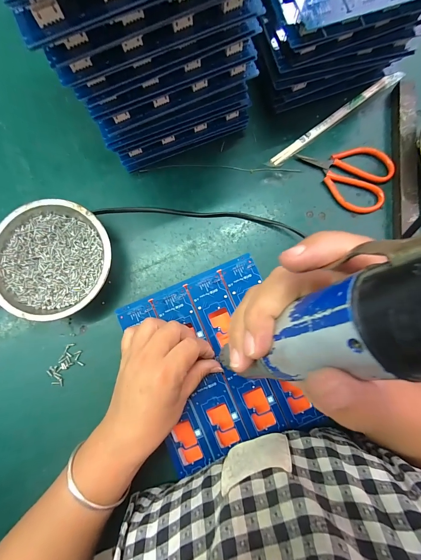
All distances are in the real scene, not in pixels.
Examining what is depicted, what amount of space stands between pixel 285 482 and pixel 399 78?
1.499ft

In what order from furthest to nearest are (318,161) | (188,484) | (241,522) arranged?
(318,161) → (188,484) → (241,522)

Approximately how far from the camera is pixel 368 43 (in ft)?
0.862

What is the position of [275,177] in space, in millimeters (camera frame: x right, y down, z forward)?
(81, -127, 319)

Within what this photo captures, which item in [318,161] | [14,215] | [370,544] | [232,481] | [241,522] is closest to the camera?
[370,544]

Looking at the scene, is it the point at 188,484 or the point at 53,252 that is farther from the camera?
the point at 53,252

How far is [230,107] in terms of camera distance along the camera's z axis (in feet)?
0.952

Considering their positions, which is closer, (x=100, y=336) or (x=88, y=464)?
(x=88, y=464)

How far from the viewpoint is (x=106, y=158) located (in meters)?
0.320

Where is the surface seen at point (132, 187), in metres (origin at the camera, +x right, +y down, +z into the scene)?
(-0.096, -0.114, 0.315)

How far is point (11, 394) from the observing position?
0.922 feet

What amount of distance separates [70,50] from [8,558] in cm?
37.3

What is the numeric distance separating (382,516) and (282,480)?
0.059 metres

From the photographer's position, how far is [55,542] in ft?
0.634

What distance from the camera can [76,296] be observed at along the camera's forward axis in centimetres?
27.6

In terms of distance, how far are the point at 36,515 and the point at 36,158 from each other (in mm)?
371

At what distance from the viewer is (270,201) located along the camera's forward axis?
12.46 inches

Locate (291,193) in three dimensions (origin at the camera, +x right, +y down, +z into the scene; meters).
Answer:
(0.101, -0.107, 0.318)

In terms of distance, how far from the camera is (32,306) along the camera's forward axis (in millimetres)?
270

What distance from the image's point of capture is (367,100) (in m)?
0.325

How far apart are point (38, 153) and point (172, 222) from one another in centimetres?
19.4

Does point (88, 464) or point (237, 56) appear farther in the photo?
point (237, 56)

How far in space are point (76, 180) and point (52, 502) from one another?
32.6 cm
